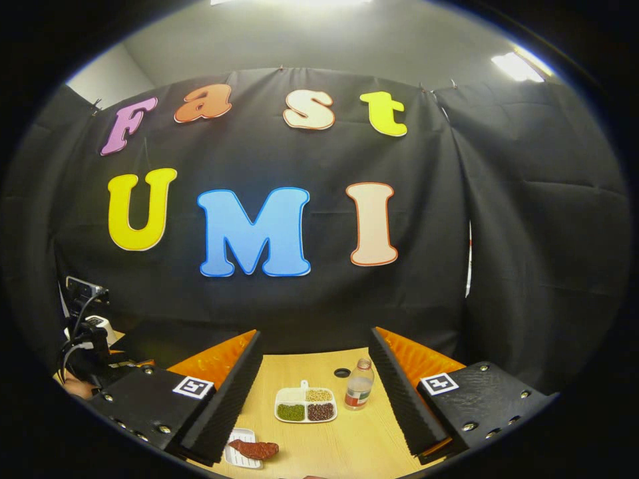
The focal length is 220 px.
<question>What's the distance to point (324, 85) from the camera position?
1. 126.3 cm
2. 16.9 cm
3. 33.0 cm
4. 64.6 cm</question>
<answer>4. 64.6 cm</answer>
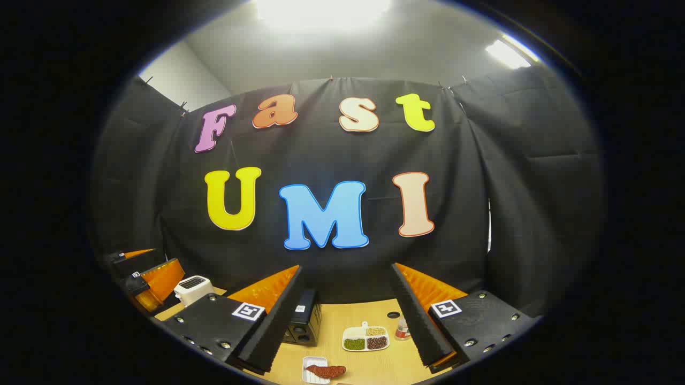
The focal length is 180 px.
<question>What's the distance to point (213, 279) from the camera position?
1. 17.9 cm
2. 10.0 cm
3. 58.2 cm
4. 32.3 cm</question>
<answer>3. 58.2 cm</answer>
